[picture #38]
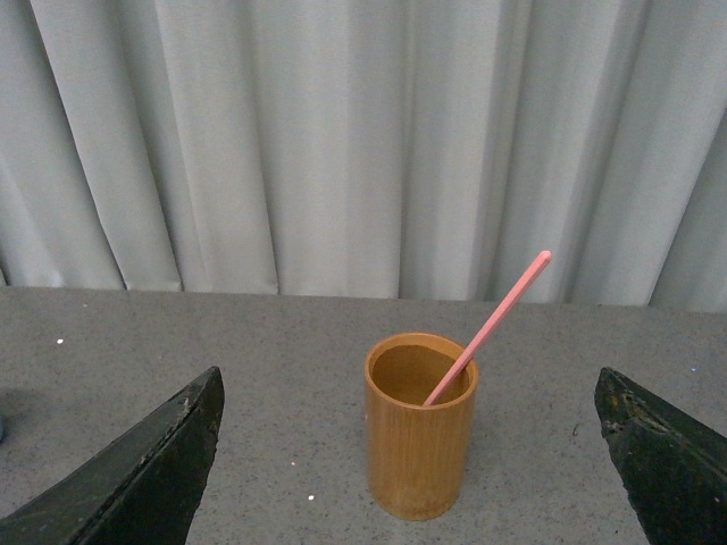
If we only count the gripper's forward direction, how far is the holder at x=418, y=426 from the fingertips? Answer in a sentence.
That'd be 0.137 m.
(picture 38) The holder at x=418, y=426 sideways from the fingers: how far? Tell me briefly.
0.028 m right, approximately.
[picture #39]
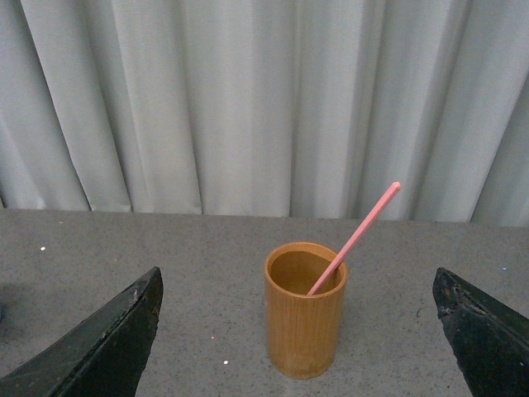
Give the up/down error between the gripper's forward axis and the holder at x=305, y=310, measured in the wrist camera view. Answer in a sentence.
Go 0.168 m down.
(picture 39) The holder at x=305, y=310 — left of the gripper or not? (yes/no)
no
